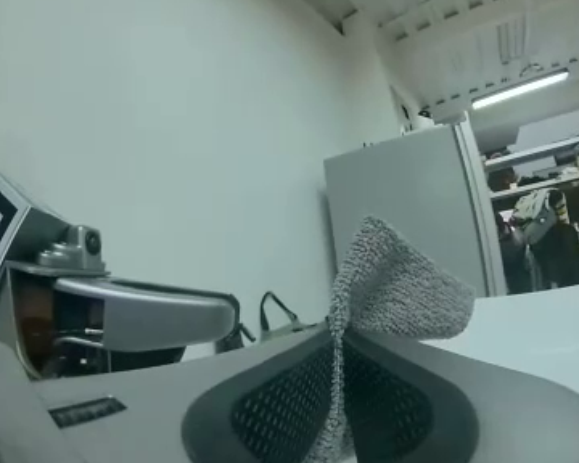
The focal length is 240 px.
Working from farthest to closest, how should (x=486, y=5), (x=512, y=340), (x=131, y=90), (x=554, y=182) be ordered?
(x=554, y=182), (x=486, y=5), (x=131, y=90), (x=512, y=340)

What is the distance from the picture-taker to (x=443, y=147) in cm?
73.8

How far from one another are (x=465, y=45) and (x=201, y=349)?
351.4 cm

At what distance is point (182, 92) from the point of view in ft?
2.508

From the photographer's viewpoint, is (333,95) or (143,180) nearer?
(143,180)

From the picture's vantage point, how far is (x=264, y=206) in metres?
0.961

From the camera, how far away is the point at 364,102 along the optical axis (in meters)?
1.610

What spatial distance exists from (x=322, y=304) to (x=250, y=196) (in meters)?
0.577

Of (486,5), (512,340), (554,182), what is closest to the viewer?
(512,340)

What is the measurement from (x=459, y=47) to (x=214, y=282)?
10.866 ft

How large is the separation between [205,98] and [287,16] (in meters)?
1.002

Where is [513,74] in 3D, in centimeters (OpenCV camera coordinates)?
(322.1, -228.4, 216.9)

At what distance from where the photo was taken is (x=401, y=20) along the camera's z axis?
1657 mm

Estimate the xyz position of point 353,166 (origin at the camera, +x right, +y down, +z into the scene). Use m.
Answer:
(0.260, -0.271, 0.960)

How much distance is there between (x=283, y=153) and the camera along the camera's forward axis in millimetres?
1069

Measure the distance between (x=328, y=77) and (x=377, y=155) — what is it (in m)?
0.936

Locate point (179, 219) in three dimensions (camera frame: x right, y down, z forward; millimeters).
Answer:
(-336, -32, 734)

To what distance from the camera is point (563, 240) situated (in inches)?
40.52

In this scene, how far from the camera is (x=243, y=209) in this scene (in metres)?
0.895

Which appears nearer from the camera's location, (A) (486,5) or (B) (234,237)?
(B) (234,237)

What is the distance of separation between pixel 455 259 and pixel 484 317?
18.15 inches

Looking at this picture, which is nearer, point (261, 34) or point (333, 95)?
point (261, 34)

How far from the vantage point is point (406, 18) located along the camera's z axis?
1.629 meters
